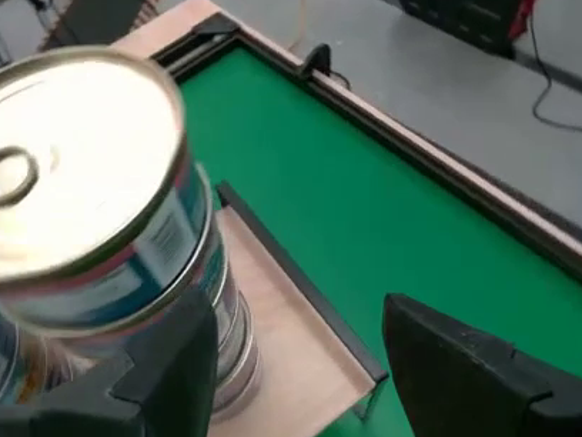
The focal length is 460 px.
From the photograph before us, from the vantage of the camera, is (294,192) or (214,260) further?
(294,192)

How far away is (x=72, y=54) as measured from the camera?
15.2 cm

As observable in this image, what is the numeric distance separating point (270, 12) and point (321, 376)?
2.355 metres

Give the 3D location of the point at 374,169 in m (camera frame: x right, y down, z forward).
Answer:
(0.109, -0.065, 0.622)

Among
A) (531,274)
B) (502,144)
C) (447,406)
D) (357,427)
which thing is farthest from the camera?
(502,144)

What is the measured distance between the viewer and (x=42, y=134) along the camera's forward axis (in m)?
0.138

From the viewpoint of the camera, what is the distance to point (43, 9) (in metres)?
1.296

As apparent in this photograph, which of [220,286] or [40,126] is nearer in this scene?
[40,126]

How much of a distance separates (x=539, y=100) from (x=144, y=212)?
211.4 cm

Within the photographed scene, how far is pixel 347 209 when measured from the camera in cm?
59.3

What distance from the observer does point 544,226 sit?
544 mm

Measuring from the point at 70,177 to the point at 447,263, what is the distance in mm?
481

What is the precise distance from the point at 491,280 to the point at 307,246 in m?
0.210

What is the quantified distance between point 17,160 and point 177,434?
0.343 ft

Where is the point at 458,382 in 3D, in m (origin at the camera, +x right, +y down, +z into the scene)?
(0.026, 0.026, 0.074)

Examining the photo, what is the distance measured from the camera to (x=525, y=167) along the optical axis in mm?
1721

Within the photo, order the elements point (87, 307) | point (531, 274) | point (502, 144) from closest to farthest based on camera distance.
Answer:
1. point (87, 307)
2. point (531, 274)
3. point (502, 144)

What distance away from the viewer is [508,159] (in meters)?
1.753

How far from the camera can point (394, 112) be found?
1.925m

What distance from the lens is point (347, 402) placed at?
0.324 metres

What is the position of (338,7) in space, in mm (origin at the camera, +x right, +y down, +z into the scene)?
(235, -1051, 2353)

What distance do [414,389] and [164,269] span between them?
0.081m

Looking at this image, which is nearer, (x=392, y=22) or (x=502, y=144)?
(x=502, y=144)
